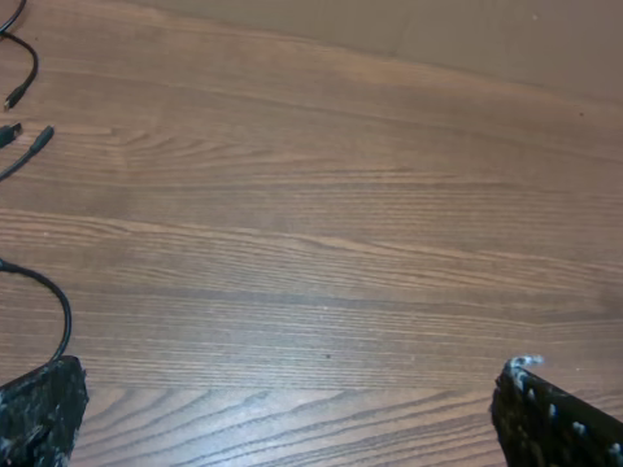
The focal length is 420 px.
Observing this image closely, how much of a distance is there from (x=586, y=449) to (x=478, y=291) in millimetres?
444

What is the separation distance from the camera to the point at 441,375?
416 millimetres

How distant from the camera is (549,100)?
77.2 cm

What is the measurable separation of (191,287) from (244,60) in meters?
0.36

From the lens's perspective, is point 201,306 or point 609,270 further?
point 609,270

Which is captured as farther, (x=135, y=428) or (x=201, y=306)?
(x=201, y=306)

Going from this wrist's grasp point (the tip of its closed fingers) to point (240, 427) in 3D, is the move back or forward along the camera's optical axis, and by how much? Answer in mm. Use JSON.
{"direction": "forward", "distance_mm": 244}

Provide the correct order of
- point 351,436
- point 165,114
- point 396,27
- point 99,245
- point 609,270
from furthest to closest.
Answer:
point 396,27
point 609,270
point 165,114
point 99,245
point 351,436

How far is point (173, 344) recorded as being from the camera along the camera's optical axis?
1.176ft

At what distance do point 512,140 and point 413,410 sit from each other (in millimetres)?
471

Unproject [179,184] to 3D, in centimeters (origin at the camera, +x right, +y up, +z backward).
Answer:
(-14.2, 5.2, -44.9)

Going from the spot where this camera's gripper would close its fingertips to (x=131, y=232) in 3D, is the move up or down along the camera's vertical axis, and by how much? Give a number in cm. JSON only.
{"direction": "up", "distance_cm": 3.4}

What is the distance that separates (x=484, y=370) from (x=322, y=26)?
53.8 centimetres

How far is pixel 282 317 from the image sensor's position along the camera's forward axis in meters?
0.40

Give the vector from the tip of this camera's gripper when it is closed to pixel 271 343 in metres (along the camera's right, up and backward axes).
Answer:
(-0.032, -0.066, -0.289)

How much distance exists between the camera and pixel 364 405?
0.38 m

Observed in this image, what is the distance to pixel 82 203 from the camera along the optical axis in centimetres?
40.4

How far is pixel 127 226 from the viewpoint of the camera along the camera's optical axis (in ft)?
1.33

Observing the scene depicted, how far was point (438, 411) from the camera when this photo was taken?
39.5 cm

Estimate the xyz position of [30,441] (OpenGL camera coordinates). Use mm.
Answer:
(-53, -39, -76)

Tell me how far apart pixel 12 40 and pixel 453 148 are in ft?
1.95

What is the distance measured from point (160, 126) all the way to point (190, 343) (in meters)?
0.26

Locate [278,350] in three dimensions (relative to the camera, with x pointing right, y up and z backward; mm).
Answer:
(-30, -107, -382)

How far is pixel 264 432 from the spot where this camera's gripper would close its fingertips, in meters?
0.28

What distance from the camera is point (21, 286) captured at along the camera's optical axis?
34.7 cm

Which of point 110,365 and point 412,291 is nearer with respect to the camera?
point 110,365

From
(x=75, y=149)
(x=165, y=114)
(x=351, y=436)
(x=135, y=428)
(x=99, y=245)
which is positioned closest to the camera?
(x=135, y=428)
